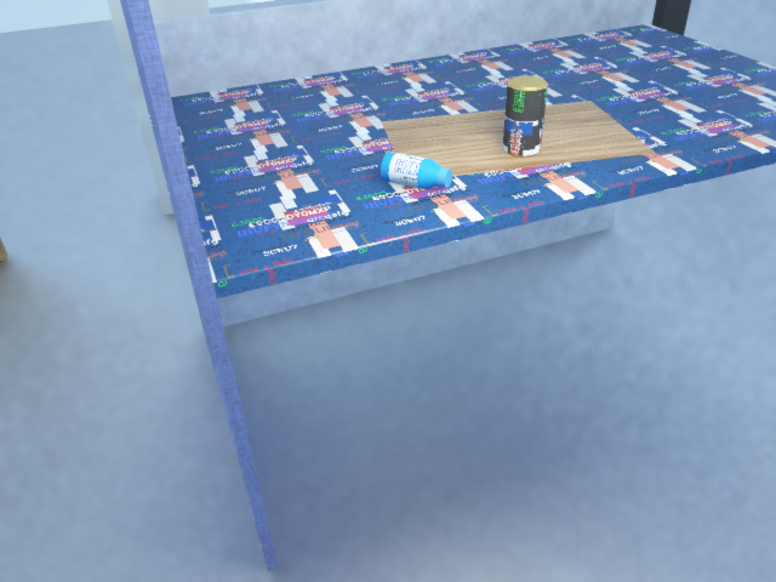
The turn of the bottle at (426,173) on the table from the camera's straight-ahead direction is 61°.
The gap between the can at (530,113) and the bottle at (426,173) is 15.8 centimetres.
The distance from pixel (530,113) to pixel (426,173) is 22.0 centimetres.
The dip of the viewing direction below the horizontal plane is 36°.
